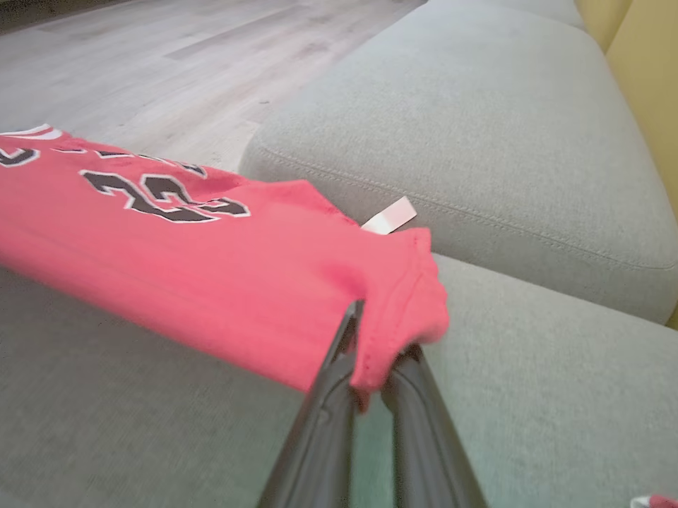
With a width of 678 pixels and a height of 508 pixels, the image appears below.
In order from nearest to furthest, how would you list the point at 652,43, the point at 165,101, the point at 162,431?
the point at 162,431
the point at 652,43
the point at 165,101

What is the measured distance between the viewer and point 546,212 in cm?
35.3

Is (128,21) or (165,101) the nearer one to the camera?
(165,101)

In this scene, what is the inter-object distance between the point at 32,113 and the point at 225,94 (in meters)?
0.580

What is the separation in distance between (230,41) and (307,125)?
61.74 inches

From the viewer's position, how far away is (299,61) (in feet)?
5.187

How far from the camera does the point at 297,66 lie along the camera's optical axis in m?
1.533

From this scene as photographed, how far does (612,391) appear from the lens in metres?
0.186

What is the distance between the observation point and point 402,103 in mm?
468

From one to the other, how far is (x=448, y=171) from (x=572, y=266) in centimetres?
16.6

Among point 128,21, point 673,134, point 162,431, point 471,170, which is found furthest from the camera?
point 128,21

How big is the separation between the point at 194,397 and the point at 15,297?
4.88 inches

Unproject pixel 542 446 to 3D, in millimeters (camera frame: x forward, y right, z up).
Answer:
(157, 102, -96)

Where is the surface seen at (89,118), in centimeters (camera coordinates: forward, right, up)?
(113.1, -75.4, 40.8)

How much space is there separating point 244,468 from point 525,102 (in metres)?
0.561

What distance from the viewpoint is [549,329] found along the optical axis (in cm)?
22.1

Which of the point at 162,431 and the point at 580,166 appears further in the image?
the point at 580,166

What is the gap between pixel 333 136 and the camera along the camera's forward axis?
42.5 cm

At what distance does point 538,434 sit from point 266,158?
386mm

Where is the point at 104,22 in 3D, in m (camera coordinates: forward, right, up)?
(1.794, -1.118, 1.107)

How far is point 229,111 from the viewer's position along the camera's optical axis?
121.5 cm

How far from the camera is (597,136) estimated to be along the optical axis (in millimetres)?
461

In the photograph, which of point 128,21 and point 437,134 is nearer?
point 437,134
